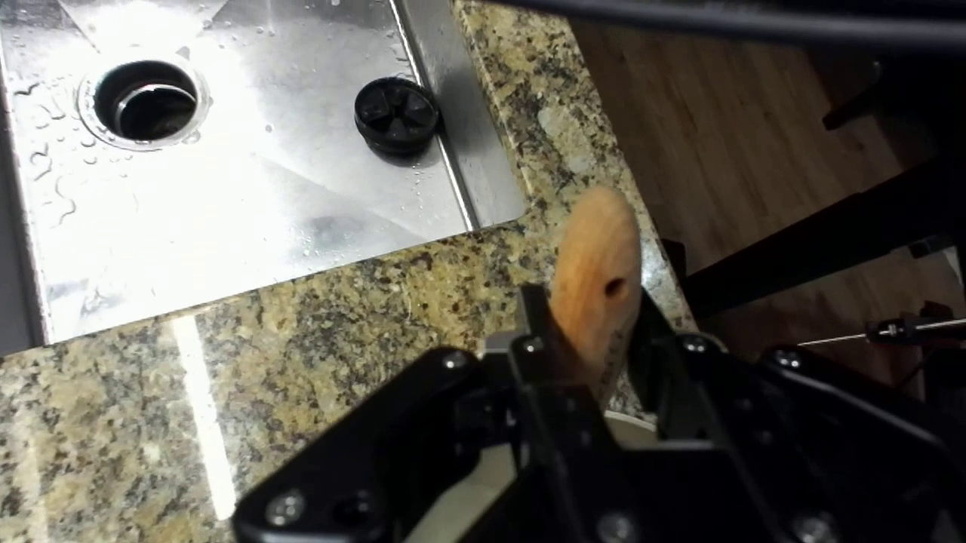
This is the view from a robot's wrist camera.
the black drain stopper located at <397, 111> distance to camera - 0.565 meters
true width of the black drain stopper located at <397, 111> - 0.085 meters
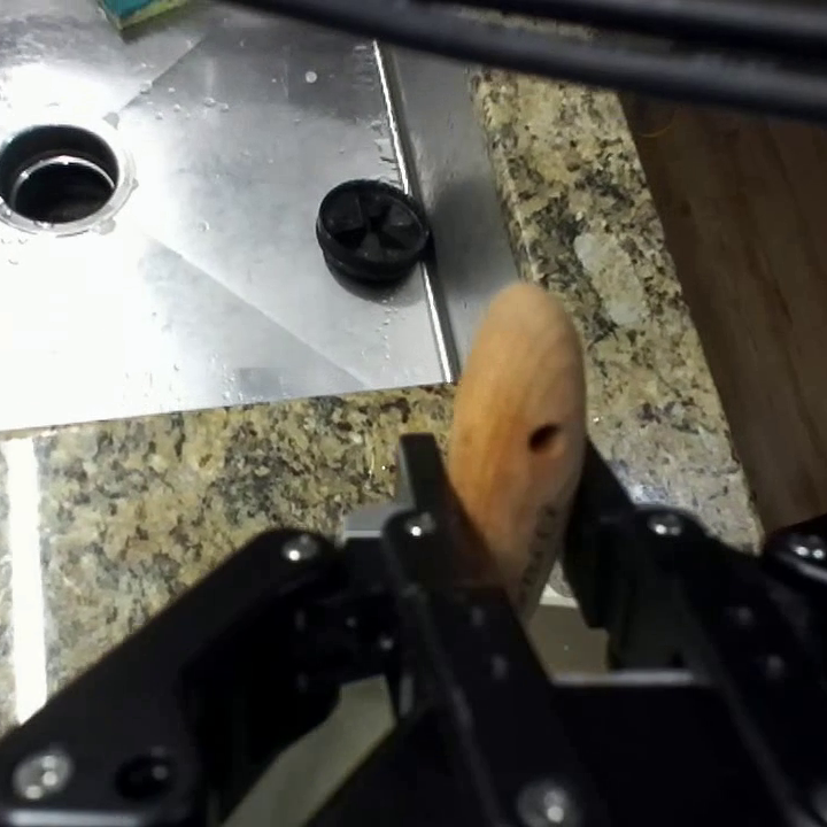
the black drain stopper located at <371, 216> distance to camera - 0.632 meters
